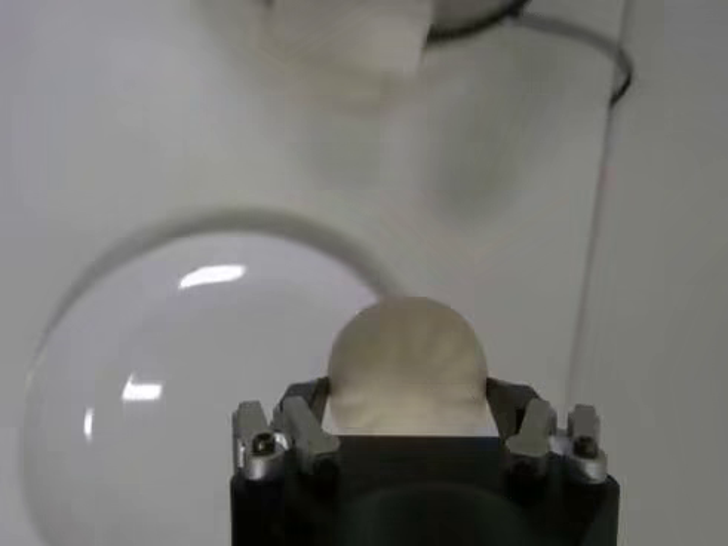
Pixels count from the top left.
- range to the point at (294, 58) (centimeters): 42
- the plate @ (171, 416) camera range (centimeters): 39
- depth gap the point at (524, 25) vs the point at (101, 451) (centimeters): 8
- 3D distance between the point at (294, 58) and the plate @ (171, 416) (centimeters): 31
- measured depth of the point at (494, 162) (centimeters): 45
